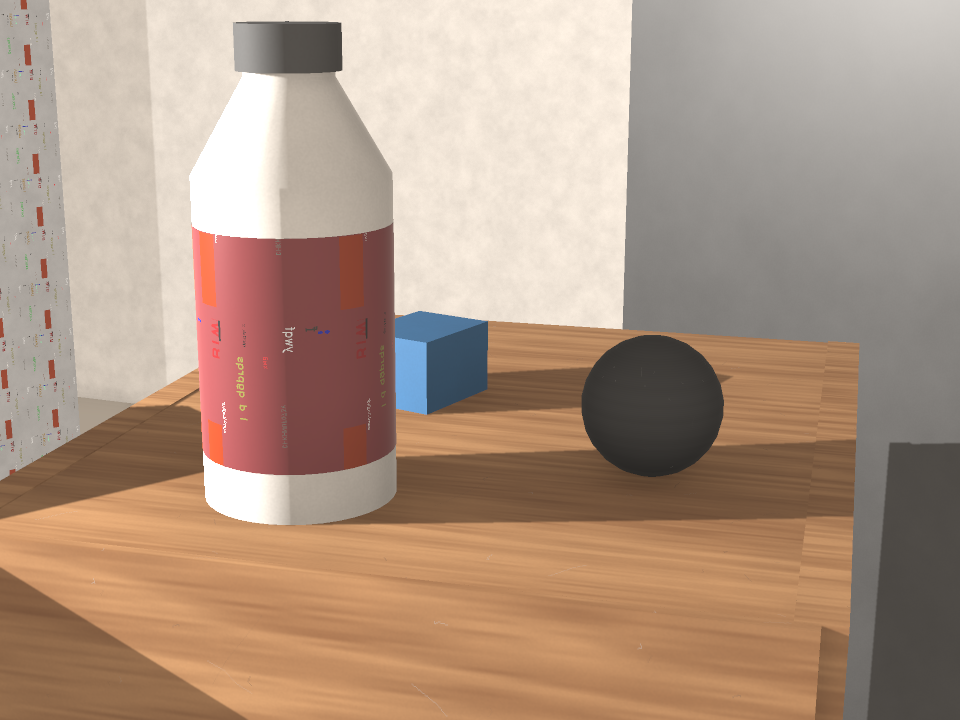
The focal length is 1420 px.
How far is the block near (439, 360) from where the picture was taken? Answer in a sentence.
The block near (439, 360) lies at roughly 20.0 inches from the camera.
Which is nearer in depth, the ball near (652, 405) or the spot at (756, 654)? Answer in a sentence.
Between the spot at (756, 654) and the ball near (652, 405), the nearer to the camera turns out to be the spot at (756, 654).
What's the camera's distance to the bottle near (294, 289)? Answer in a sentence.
The distance between the camera and the bottle near (294, 289) comes out to 15.2 inches.
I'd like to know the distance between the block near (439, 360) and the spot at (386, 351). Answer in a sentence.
The segment joining the block near (439, 360) and the spot at (386, 351) has a length of 3.9 inches.
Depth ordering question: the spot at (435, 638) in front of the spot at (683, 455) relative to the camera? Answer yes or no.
yes
